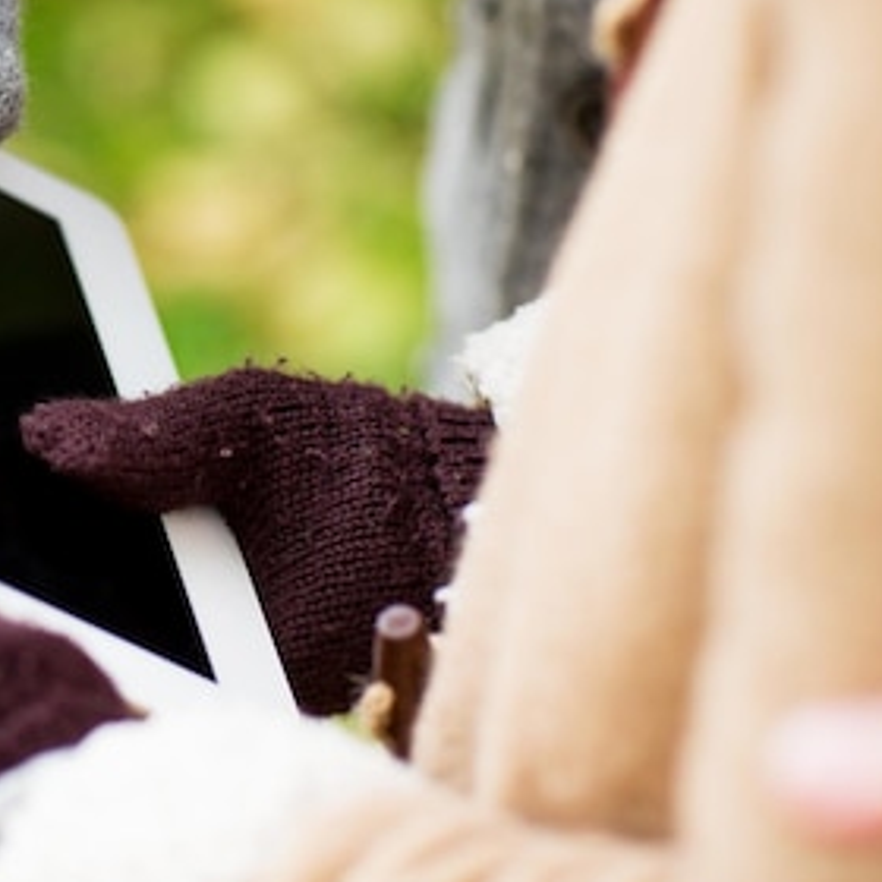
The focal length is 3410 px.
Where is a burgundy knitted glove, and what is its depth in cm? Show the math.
Pixel: (294, 496)
Edges: (42, 407), (452, 559)
Apparent span = √((452 − 42)² + (559 − 407)²) = 437 px
Actual span ≈ 8.6 cm
Distance from the camera = focal length × actual span ÷ apparent span = 3410 × 8.6 ÷ 437 = 67.1 cm
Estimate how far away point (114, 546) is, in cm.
65.7
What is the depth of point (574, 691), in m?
0.522
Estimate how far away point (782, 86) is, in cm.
49.0
